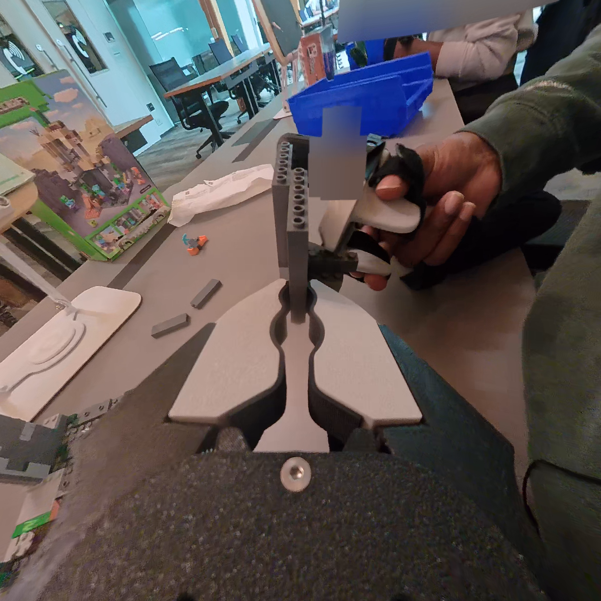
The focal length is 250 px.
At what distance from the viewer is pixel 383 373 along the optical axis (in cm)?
7.6

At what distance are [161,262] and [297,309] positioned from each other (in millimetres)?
423

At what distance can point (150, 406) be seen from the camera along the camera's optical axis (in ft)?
0.21

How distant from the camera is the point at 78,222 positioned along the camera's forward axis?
46.0cm

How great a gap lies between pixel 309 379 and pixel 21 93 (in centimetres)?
63.2

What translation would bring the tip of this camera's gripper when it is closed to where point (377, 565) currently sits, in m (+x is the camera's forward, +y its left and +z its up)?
(-0.105, -0.013, -0.050)

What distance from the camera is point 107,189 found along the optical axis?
1.614ft

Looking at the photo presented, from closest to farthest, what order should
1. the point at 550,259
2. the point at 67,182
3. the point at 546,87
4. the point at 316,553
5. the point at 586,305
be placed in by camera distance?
the point at 316,553 < the point at 586,305 < the point at 546,87 < the point at 550,259 < the point at 67,182

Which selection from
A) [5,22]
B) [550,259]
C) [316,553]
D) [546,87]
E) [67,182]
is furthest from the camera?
[5,22]

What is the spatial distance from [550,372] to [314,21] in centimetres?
625.7

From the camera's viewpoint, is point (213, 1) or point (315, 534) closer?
point (315, 534)

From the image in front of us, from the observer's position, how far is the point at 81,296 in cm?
44.4

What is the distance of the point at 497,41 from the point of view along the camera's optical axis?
66.0 cm

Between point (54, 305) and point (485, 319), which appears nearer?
point (485, 319)

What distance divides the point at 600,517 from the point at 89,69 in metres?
6.58

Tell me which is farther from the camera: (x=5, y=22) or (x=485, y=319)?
(x=5, y=22)

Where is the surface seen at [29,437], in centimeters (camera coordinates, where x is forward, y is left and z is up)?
(23.4, 25.1, -12.7)

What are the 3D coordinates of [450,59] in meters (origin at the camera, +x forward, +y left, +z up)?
(0.708, -0.421, 0.677)

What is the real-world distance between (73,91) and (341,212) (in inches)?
23.52

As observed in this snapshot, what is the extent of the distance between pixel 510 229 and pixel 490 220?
0.067 feet

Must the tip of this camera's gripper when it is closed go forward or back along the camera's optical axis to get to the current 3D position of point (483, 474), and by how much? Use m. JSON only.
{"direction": "back", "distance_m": 0.090}

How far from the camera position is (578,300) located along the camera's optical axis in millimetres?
140

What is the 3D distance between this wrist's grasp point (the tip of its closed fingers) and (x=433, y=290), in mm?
185

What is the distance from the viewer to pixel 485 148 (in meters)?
0.20

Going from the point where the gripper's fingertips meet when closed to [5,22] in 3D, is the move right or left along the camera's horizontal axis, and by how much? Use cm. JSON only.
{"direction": "left", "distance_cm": 378.3}

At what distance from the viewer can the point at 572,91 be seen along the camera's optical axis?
18.8 centimetres

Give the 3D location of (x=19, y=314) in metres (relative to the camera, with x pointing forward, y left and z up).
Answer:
(1.936, 2.157, -0.107)
